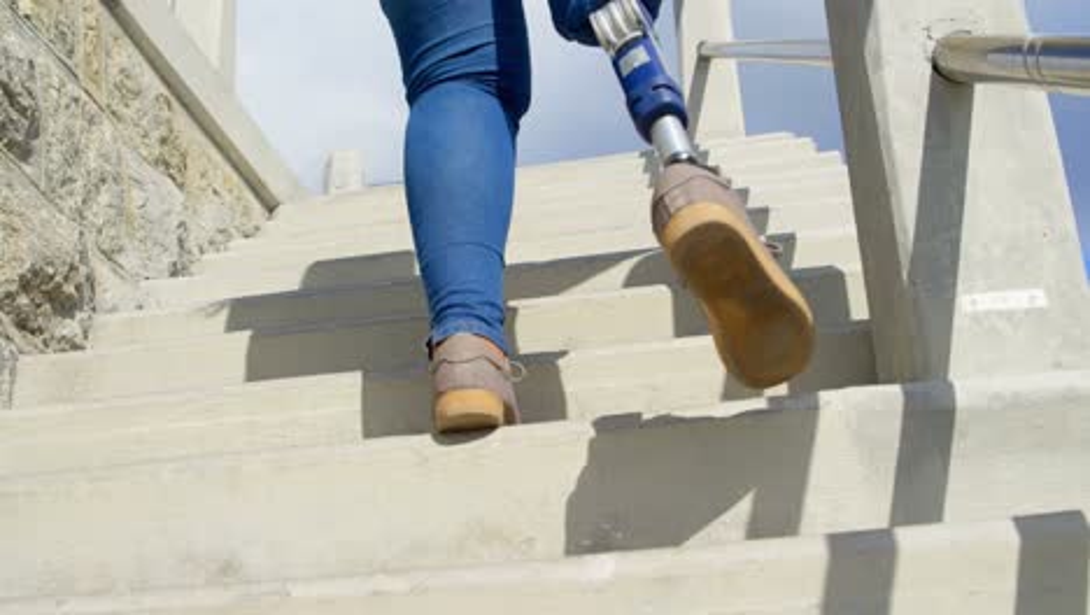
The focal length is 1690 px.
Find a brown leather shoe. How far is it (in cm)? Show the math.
Position in the image: (732, 278)
Edge pixels: (669, 166), (790, 378)
Size in the image = √((790 − 669)² + (378 − 166)²) = 244 px
Actual size ≈ 27.5 cm
Distance = focal length × actual size / size in the image = 1690 × 27.5 / 244 = 190.5 cm
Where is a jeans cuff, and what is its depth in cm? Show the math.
Position in the image: (469, 329)
Edge pixels: (432, 329), (506, 336)
Size in the image = √((506 − 432)² + (336 − 329)²) = 74 px
Actual size ≈ 9.5 cm
Distance = focal length × actual size / size in the image = 1690 × 9.5 / 74 = 217.0 cm
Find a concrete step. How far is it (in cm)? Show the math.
Position in the image: (357, 350)
Edge pixels: (22, 378), (867, 350)
Size in the image = √((867 − 22)² + (378 − 350)²) = 845 px
Actual size ≈ 134.8 cm
Distance = focal length × actual size / size in the image = 1690 × 134.8 / 845 = 269.6 cm
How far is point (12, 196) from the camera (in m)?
2.701
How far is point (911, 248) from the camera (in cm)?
213.8
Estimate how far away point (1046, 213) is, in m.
2.135
